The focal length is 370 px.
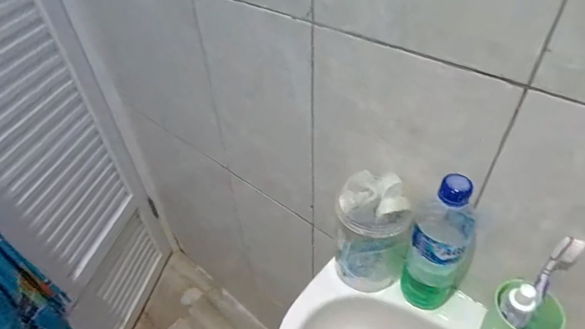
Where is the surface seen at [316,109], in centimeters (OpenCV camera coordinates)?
(3.5, -8.0, 54.3)

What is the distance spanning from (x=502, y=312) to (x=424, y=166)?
18.4 cm

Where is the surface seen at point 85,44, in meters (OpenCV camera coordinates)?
(-0.568, -0.330, 1.026)

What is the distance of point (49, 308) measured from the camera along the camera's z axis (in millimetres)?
945

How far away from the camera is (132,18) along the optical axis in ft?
3.634

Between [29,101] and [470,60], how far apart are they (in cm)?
96.4

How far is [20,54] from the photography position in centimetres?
84.1

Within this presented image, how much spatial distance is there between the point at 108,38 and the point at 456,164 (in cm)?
102.8

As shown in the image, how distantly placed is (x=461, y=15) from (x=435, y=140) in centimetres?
14.3

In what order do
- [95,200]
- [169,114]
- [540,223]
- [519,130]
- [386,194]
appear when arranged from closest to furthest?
[519,130] → [540,223] → [386,194] → [95,200] → [169,114]

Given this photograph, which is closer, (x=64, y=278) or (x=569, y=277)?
(x=569, y=277)

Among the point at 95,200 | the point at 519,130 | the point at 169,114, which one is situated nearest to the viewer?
the point at 519,130

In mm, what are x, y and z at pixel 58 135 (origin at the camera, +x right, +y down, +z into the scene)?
(-621, -77, 993)

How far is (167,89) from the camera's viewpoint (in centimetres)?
131.0

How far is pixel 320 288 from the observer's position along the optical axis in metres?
0.571

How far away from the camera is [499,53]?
341 millimetres

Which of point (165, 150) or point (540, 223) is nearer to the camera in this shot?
point (540, 223)

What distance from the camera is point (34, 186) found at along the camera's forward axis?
3.086ft

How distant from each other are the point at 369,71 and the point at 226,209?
4.543 feet

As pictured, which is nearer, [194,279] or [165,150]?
[165,150]

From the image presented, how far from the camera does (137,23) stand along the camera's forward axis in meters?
1.131

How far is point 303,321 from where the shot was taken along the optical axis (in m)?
0.541

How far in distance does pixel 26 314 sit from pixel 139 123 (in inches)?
25.03
